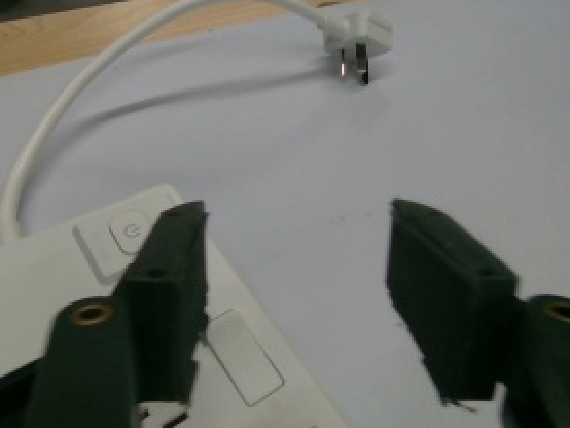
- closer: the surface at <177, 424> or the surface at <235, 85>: the surface at <177, 424>
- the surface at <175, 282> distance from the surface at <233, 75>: 22.9 cm
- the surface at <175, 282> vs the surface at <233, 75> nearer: the surface at <175, 282>
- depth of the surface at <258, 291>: 18.4 cm
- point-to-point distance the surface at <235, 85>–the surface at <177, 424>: 20.1 cm
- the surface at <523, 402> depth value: 6.9 cm
